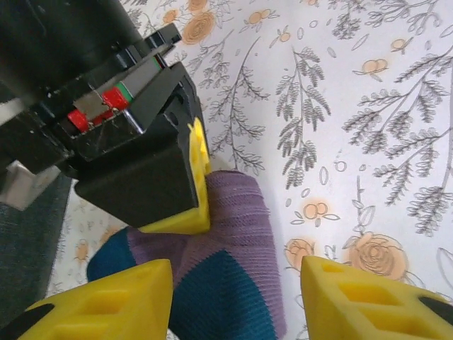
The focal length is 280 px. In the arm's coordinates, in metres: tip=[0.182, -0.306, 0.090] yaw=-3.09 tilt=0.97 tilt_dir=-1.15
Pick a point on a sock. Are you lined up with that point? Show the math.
Sock: at (227, 297)
Going straight down, the gripper lands at: (278, 278)
Gap right in the image ≈ -0.014 m
Gap up in the image ≈ -0.008 m
Image right, in the arm's axes = (cos(yaw), sin(yaw)) = (cos(-3.09), sin(-3.09)) = (-0.999, -0.052)
Image up, in the arm's axes = (-sin(yaw), cos(yaw)) = (0.052, -0.999)
Move = gap right · image right + gap up · image up = -0.014 · (-0.999, -0.052) + (-0.008) · (0.052, -0.999) = (0.014, 0.009) m
Target = tip + move = (0.182, -0.306) + (0.014, 0.009) = (0.196, -0.297) m
Length of the move = √(0.014² + 0.009²) = 0.017 m
Lined up (within 0.02 m)? 0.017 < 0.02, so yes
